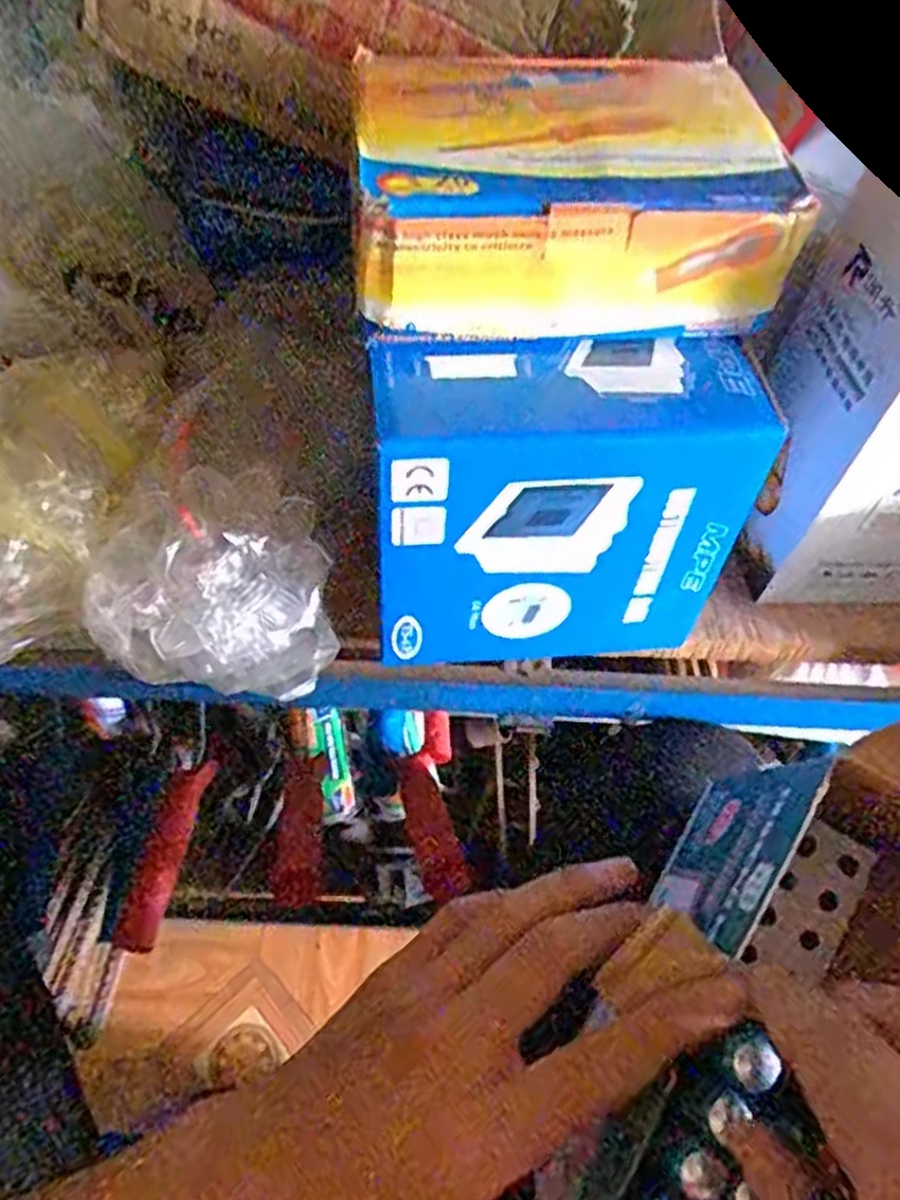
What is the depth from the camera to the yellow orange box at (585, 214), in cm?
35.3
